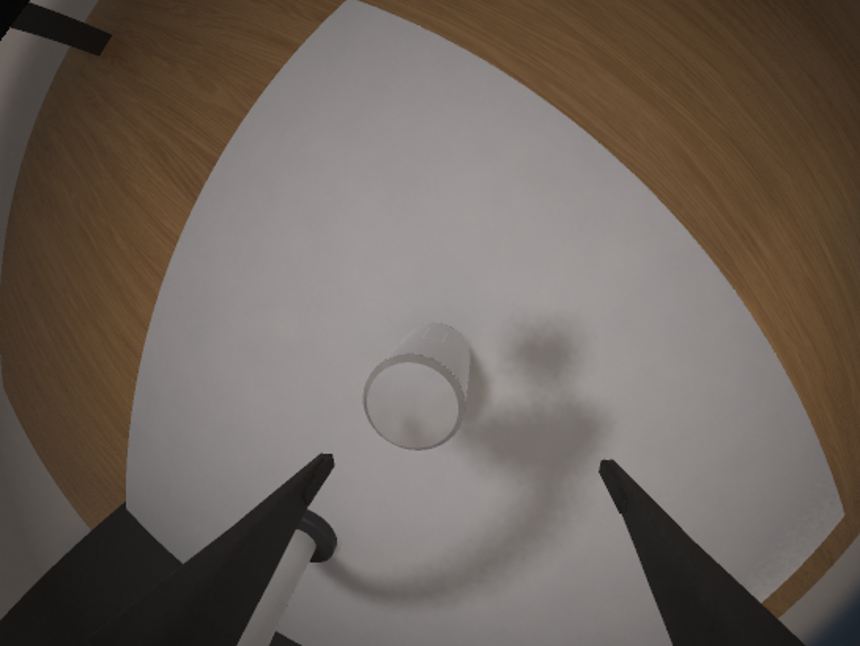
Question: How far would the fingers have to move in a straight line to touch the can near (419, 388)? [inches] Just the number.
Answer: 3.8

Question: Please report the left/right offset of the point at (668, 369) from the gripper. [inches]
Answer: 8.0 to the right

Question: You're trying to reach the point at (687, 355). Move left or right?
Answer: right

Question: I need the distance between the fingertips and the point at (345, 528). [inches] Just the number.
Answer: 14.3

